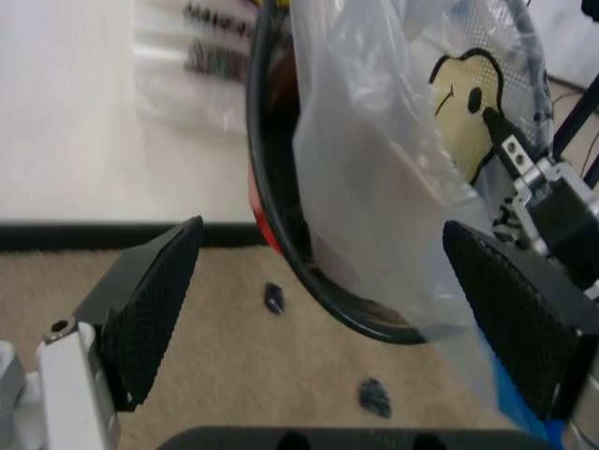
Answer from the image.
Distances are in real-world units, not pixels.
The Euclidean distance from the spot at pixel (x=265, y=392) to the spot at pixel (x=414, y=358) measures 24.7 cm.
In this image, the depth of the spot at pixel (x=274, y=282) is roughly 42.4 cm.
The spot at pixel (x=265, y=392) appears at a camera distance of 46.5 cm.
